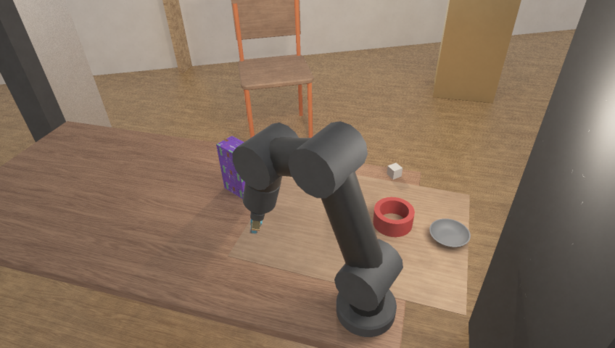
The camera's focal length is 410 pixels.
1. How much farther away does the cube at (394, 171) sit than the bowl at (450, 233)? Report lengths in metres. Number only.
0.17
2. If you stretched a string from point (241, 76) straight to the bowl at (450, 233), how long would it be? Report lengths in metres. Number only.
1.80
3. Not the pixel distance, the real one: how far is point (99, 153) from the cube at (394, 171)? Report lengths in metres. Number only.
1.00
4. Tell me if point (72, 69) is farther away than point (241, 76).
no
